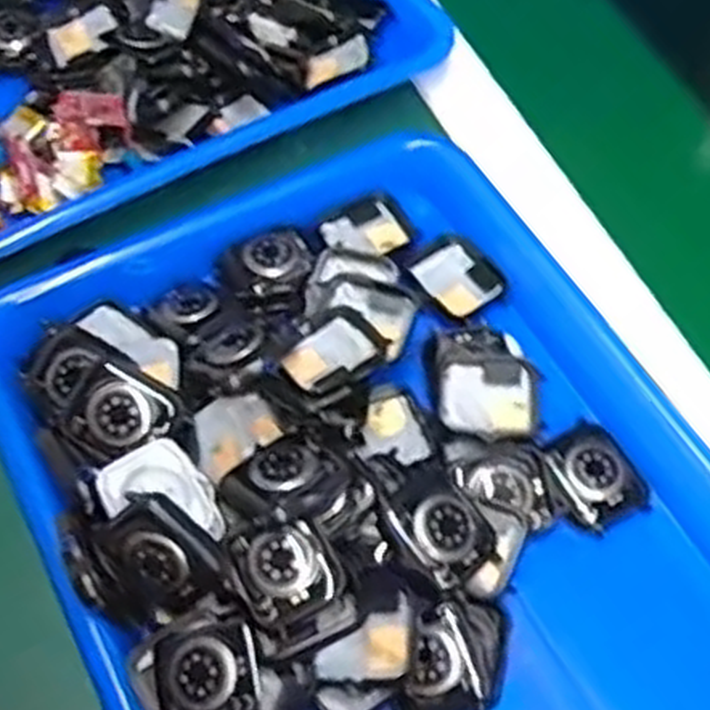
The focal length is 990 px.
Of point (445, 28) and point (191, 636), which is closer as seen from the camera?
point (191, 636)

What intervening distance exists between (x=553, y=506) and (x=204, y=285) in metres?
0.184

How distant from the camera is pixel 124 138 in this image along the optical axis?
0.487 metres

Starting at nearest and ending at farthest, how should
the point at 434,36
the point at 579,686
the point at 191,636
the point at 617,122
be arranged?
the point at 191,636
the point at 579,686
the point at 434,36
the point at 617,122

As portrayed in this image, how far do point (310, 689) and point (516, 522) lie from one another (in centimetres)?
10.4

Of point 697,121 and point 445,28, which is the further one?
point 697,121

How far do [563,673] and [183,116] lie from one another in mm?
317

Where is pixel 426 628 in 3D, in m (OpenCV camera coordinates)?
(0.026, 0.101, 0.363)

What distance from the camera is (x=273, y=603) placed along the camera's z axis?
0.347 m

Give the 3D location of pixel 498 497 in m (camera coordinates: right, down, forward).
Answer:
(0.056, 0.056, 0.389)

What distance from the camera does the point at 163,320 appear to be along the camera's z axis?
0.429 m

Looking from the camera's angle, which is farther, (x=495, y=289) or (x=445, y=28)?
(x=445, y=28)

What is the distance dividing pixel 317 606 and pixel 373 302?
0.143 metres

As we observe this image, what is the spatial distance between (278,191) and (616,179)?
0.599 metres

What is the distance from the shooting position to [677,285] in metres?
1.035

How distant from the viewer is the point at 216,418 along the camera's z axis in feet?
1.315

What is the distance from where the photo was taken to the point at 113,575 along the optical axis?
352mm

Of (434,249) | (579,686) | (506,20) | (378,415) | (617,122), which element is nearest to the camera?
(579,686)

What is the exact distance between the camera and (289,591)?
0.348 meters

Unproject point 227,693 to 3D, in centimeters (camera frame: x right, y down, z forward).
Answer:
(-4.3, 11.5, 33.3)

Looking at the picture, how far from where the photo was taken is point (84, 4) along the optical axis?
535mm

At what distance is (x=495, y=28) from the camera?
826 mm

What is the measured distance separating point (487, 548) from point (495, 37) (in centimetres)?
57.3
